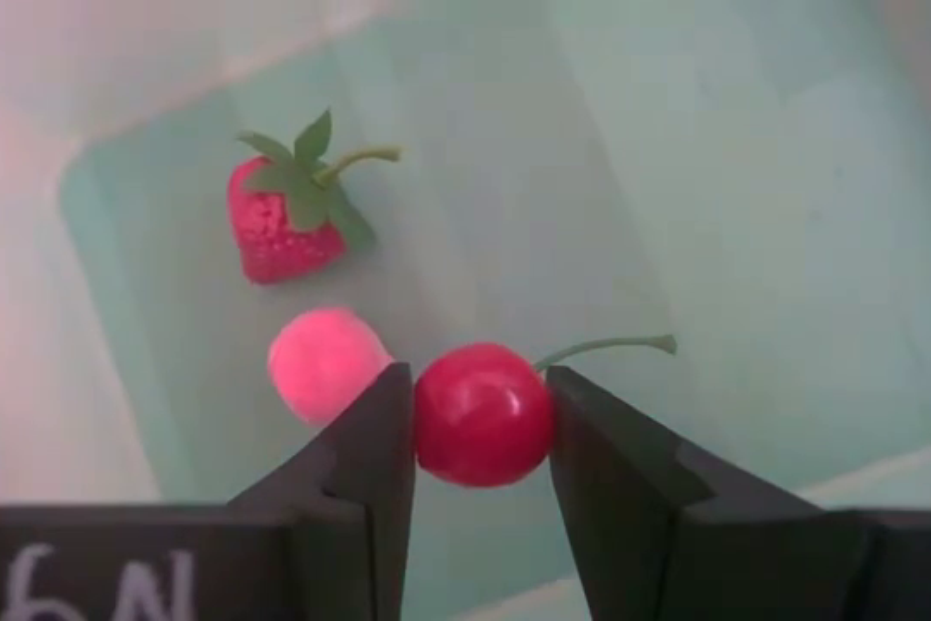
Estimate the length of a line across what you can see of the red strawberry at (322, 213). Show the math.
True span ≈ 3.1 cm
Edge pixels: (301, 134), (334, 259)
Span in pixels = sqrt((334 - 301)^2 + (259 - 134)^2) = 129 px
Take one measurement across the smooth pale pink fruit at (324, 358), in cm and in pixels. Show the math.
True span ≈ 2.7 cm
Edge pixels: (284, 399), (362, 321)
Span in pixels = sqrt((362 - 284)^2 + (399 - 321)^2) = 110 px
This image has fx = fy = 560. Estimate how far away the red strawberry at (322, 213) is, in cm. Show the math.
Depth = focal length * true span / span in pixels = 560 * 3.1 / 129 = 13.5 cm
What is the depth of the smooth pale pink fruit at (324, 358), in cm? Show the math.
Depth = focal length * true span / span in pixels = 560 * 2.7 / 110 = 13.7 cm
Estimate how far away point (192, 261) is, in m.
0.17
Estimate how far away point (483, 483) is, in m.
0.10
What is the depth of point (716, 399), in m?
0.15
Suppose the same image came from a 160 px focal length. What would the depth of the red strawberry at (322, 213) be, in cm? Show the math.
Depth = focal length * true span / span in pixels = 160 * 3.1 / 129 = 3.8 cm
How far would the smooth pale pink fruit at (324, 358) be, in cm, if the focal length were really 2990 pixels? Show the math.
Depth = focal length * true span / span in pixels = 2990 * 2.7 / 110 = 73.4 cm
